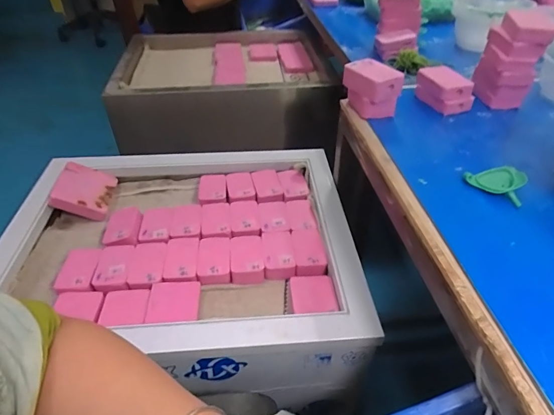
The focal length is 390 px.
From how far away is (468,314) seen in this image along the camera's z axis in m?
0.290

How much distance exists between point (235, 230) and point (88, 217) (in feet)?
0.824

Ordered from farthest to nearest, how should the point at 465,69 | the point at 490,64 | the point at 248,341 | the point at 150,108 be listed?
1. the point at 150,108
2. the point at 465,69
3. the point at 490,64
4. the point at 248,341

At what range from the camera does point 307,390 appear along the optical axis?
1.667 feet

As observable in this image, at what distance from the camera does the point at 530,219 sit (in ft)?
1.189

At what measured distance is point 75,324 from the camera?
0.297m

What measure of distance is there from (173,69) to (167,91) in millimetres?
297

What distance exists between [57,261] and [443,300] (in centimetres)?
52.1

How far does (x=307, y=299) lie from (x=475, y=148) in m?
0.282

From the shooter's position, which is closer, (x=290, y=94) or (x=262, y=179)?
(x=262, y=179)

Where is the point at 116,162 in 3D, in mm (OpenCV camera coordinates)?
(-290, -81, 694)

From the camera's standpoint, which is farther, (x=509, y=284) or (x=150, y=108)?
(x=150, y=108)

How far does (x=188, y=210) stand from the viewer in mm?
622

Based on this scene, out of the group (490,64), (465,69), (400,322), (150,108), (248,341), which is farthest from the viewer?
(400,322)

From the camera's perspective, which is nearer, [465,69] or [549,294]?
[549,294]

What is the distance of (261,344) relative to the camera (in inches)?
16.98

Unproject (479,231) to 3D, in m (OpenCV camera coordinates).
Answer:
(0.182, 0.021, 0.346)

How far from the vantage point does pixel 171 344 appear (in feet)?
1.405

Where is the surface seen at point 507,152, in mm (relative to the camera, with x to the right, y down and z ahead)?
(271, -65, 454)

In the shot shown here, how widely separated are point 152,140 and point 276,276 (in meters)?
0.529

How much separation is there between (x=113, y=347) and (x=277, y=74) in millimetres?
908

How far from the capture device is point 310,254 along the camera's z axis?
55.5 centimetres

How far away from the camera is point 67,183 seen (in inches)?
25.11
